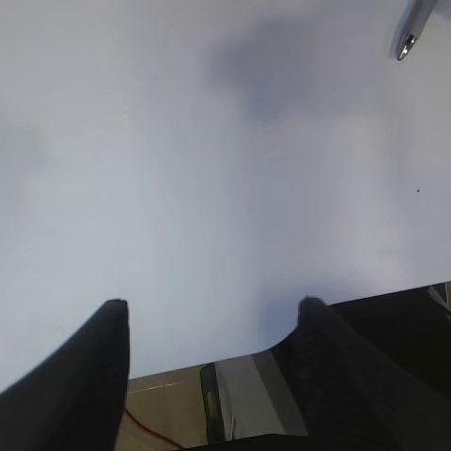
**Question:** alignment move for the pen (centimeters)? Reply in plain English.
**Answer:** Centering the claw on the pen means moving it 13.2 cm right and 7.4 cm up.

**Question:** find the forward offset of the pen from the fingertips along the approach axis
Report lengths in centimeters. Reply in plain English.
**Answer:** The fingertips would draw even with the pen after a forward move of 23.2 cm.

